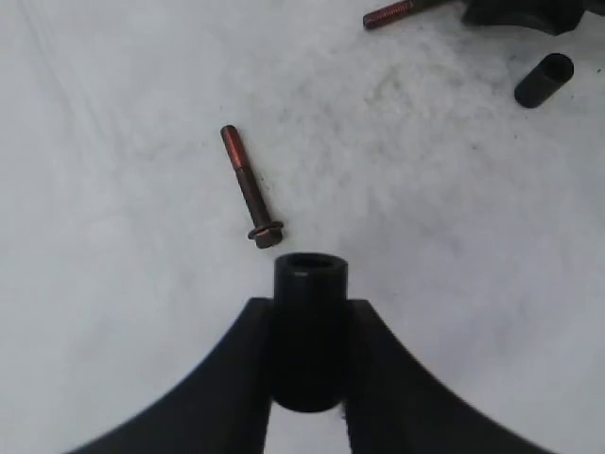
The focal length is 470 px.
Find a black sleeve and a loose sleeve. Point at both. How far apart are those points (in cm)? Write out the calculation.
Black sleeve: pixel (309, 330), depth: about 10.3 cm
Loose sleeve: pixel (544, 78), depth: about 25.3 cm
Gap in the image plane: about 16.0 cm
Depth gap = 25.3 - 10.3 = 15.0 cm
Distance = sqrt(gap in the image plane^2 + depth gap^2) = sqrt(16.0^2 + 15.0^2) = 21.9 cm
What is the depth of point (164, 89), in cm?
27.9
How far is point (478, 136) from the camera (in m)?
0.27
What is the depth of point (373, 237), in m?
0.26
